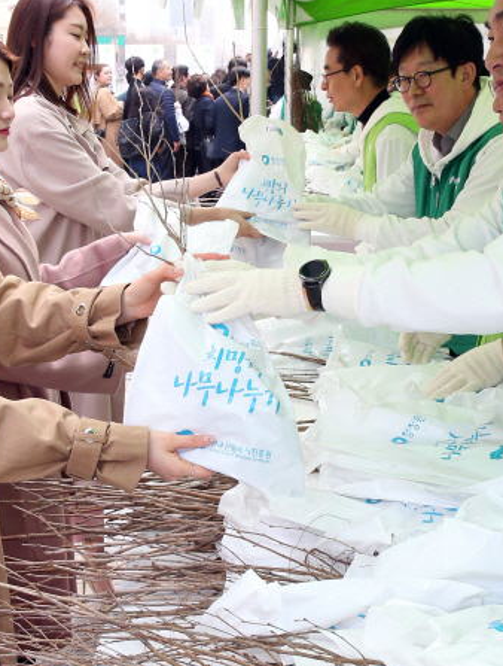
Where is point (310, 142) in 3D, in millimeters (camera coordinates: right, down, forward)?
(567, -1820, 9299)

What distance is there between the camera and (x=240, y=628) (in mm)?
1333

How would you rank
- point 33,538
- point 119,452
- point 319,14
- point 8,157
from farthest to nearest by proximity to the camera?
1. point 319,14
2. point 8,157
3. point 33,538
4. point 119,452

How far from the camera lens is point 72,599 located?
1315 millimetres

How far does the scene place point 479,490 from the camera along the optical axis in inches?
58.1

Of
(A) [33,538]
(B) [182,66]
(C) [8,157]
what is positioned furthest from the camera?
(B) [182,66]

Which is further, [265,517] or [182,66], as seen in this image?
[182,66]

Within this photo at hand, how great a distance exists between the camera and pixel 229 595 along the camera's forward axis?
1345 mm

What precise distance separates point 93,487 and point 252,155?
1.14 metres

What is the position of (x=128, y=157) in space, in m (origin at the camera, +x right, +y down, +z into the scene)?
(-1.11, -1.57, 8.70)

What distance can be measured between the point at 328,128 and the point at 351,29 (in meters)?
8.58

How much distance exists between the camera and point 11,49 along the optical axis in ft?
9.20

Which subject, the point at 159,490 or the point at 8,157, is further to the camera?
the point at 8,157

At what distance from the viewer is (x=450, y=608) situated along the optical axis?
4.05 ft

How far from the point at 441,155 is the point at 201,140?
25.9 feet

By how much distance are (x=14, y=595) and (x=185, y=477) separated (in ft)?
2.12

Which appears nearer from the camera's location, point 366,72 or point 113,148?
point 113,148

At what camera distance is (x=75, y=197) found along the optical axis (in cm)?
276

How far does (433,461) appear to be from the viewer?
162 centimetres

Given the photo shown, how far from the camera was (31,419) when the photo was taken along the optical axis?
150cm

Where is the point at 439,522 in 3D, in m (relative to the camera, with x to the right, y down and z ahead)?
(0.31, 0.31, 1.51)

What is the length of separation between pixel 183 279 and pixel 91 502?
507 millimetres

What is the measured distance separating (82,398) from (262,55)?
4.63 ft
